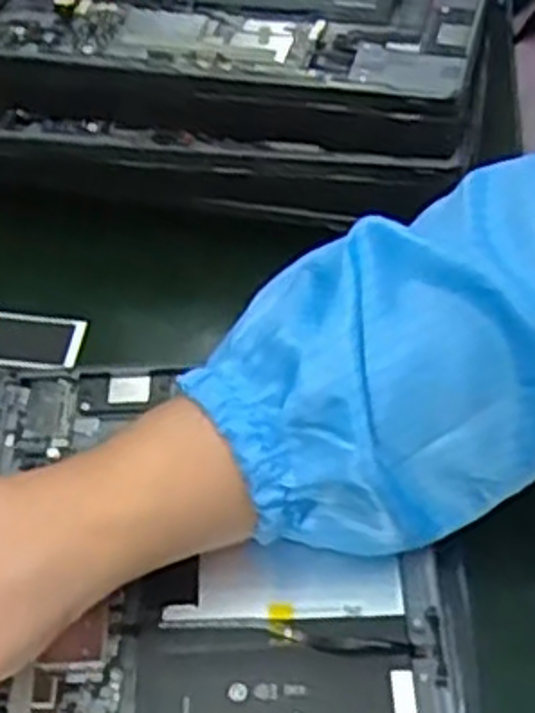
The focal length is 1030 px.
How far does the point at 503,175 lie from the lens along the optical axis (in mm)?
360

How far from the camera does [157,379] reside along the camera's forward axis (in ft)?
1.379

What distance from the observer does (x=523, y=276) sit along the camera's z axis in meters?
0.331

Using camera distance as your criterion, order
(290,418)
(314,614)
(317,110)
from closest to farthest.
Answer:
(290,418), (314,614), (317,110)

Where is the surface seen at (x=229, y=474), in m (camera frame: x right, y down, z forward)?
(-0.012, 0.037, 0.319)

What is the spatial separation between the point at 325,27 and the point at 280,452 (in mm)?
245

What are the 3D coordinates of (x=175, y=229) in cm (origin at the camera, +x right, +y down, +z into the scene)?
(-4.7, -6.4, 51.9)

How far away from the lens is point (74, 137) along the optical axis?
0.483 meters

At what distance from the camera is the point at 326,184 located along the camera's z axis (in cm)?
46.3

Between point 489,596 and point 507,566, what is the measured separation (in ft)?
0.046

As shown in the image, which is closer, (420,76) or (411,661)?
(411,661)

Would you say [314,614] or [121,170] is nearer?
[314,614]

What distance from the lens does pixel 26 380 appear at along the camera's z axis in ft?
1.393

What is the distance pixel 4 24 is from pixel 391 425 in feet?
0.993

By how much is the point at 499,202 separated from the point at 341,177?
0.398ft

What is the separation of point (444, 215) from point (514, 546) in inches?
5.03

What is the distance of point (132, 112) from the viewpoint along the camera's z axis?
0.485 m

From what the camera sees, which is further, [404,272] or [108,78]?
[108,78]

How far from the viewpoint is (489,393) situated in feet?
1.107

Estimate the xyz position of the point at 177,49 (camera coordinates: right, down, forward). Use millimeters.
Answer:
(-42, -143, 480)

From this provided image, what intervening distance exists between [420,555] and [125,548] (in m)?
0.108

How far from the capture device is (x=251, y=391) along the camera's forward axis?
0.326 metres

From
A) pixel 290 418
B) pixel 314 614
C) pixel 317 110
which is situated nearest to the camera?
pixel 290 418
